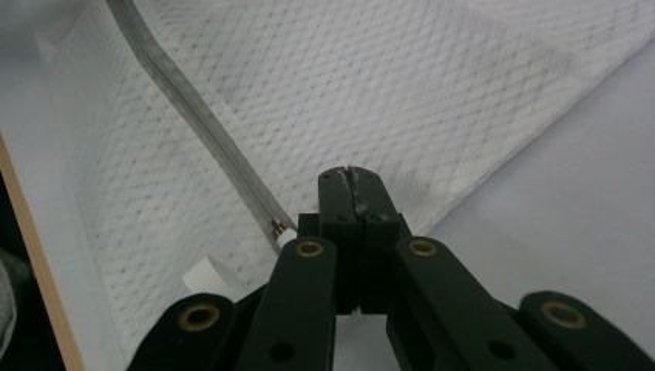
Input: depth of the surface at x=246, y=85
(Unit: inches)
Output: around 6.9in
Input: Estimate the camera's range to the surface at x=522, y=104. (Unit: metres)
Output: around 0.133m
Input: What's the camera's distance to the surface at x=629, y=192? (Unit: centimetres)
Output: around 11.1cm
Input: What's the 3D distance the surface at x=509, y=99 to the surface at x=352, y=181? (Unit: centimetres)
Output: around 8.6cm
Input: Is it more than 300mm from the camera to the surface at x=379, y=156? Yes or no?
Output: no
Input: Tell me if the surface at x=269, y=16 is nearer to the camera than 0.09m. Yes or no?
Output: no
